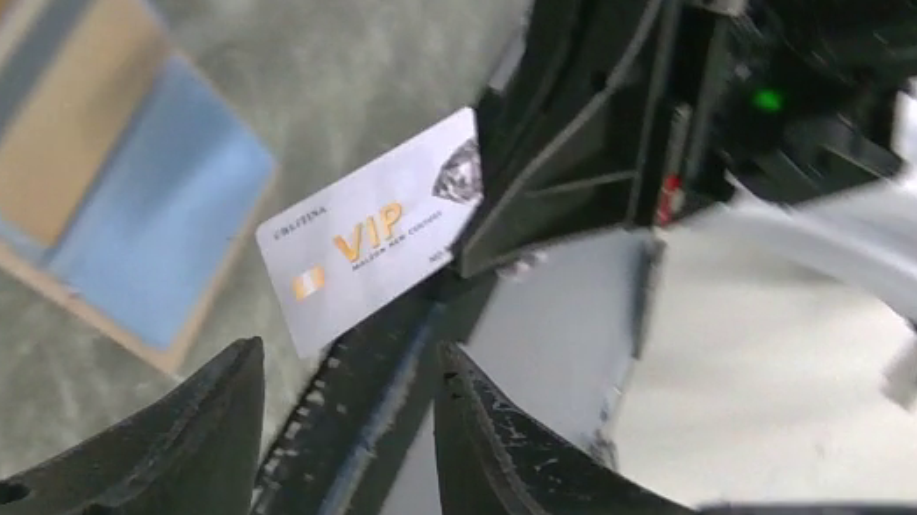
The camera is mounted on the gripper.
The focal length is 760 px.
Operator: The pale credit card seen at [356, 244] — depth (centimetres)?
Robot: 24.6 centimetres
Operator: How long is the pale credit card seen at [356, 244] from one end to the other (centimetres)?
Robot: 8.2 centimetres
